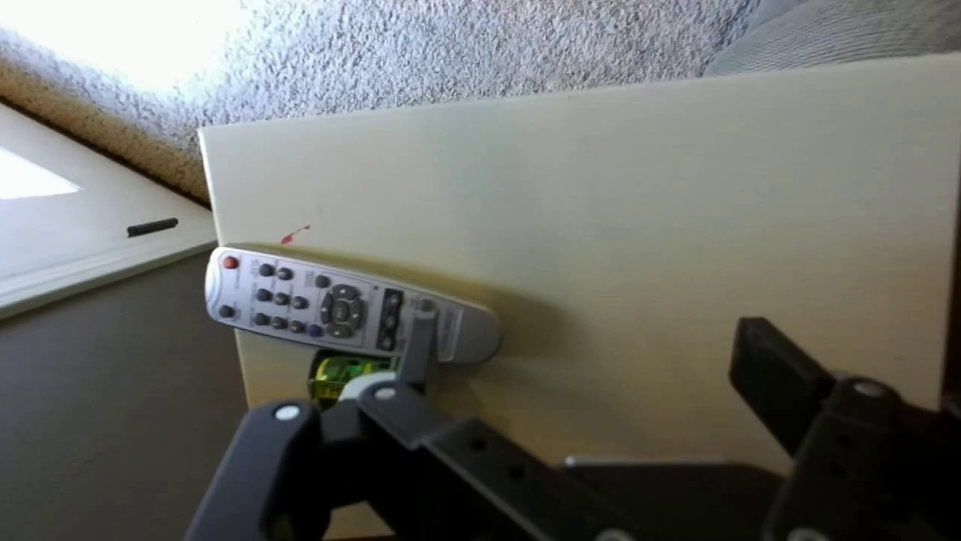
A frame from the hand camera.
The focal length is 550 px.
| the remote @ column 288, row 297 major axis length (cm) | 16.4 |
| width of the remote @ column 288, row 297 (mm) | 44 |
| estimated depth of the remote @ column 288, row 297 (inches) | 11.7 |
